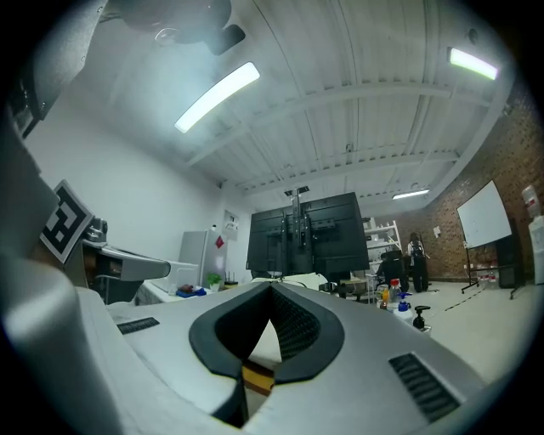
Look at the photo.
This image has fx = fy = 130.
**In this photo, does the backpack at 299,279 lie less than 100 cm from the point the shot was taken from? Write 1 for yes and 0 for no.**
1

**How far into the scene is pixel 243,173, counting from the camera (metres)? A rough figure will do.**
3.33

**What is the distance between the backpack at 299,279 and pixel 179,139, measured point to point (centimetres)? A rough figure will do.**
319

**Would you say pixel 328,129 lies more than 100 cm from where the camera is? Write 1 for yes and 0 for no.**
1

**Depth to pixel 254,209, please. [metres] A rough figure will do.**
5.09

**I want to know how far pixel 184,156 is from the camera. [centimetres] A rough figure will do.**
251

